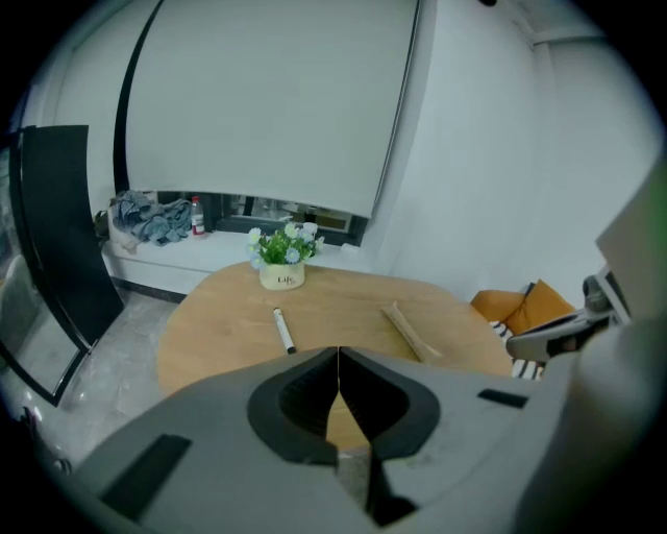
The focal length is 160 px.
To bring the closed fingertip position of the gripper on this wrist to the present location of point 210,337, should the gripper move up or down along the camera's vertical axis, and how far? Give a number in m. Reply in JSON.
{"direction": "down", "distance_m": 0.079}

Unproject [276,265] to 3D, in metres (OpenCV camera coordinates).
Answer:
(-0.143, -0.007, 0.370)

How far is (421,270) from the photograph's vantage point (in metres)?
0.770

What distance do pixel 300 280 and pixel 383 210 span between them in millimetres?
521

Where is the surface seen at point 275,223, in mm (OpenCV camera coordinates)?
(-381, -285, 948)

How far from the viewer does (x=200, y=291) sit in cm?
32.7

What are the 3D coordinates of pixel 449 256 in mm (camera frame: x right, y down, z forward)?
(623, -66, 744)

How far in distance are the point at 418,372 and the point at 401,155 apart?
2.499 ft

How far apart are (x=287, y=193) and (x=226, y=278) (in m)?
0.475

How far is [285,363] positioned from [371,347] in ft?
0.916

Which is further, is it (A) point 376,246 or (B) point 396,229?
(A) point 376,246

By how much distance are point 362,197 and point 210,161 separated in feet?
2.556

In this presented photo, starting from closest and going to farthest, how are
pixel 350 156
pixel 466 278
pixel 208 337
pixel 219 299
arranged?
pixel 208 337
pixel 219 299
pixel 350 156
pixel 466 278

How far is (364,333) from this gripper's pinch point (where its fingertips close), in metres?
0.259

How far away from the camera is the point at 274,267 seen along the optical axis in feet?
1.215

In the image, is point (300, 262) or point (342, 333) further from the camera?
point (300, 262)

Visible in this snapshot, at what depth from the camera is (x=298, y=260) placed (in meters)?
0.380

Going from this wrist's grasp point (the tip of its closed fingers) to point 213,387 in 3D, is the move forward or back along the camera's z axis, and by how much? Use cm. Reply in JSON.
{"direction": "back", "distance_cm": 6.2}

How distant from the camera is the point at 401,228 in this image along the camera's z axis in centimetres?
65.4

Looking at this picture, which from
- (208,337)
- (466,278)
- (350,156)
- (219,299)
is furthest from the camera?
(466,278)

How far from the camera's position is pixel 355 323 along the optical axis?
0.364 meters

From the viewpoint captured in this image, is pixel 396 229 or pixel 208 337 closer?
pixel 208 337

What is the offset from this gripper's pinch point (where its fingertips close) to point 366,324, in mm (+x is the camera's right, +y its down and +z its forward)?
(68, 85, 257)

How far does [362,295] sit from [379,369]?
0.404 meters

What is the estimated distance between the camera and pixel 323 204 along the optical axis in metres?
0.702

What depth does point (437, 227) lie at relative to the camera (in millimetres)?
661

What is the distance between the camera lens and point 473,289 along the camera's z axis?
0.897 meters
